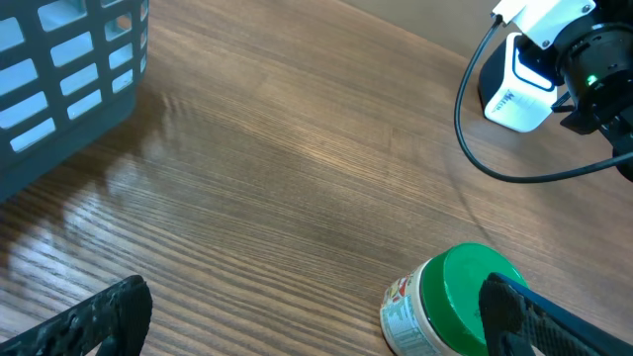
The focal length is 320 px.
**Question:** On which side, left or right, of the fingers is the grey basket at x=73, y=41? Format: JSON
**Answer:** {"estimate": "left"}

**Question:** Report the distance the grey basket lies ahead of the fingertips along the gripper's heading. (in inches) Format: JSON
**Answer:** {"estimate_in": 4.7}

